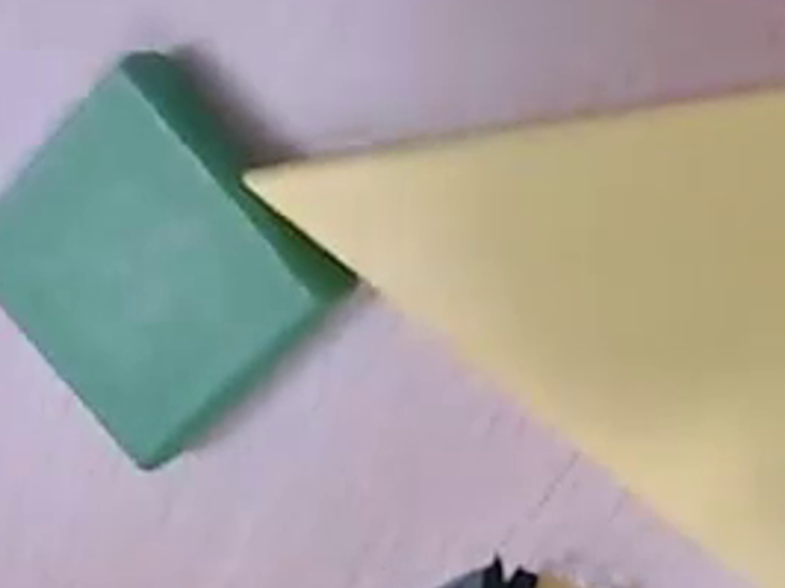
**If a person described the green square as being to the left of the yellow triangle here, did they get it right?**
Yes.

**If this image were rotated a full 360 degrees, on which side of the green square would the yellow triangle be, right or left?**
Right.

